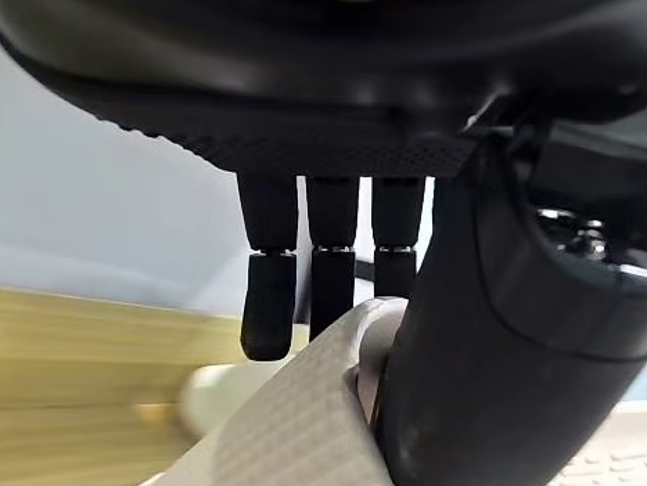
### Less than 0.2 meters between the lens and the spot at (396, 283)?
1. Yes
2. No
1

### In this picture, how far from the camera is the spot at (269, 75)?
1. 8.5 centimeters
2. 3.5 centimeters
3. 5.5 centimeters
3

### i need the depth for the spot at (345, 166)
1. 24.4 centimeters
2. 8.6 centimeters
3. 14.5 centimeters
2

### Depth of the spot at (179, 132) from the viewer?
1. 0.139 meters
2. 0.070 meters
2

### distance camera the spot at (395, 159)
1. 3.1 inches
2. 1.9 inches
1

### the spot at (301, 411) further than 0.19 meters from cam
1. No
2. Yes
1

